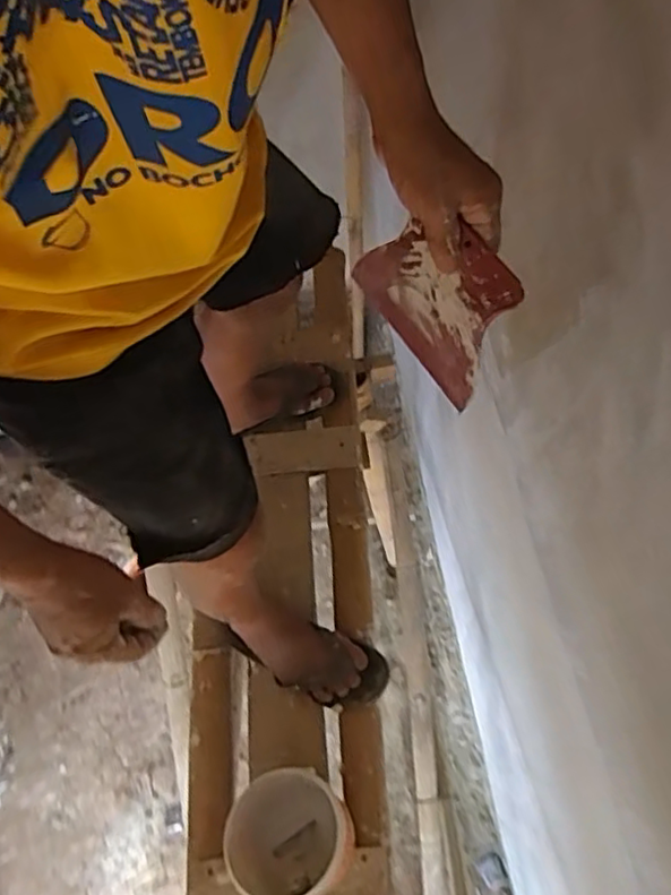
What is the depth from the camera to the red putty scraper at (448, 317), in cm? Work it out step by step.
Opposite edges: (356, 261), (470, 399)
Real size parallel to the image plane ≈ 15.3 cm
Size in the image = √((470 - 356)² + (399 - 261)²) = 179 px
Focal length ≈ 690 px
Distance from the camera = focal length · real size / size in the image = 690 · 15.3 / 179 = 59.0 cm
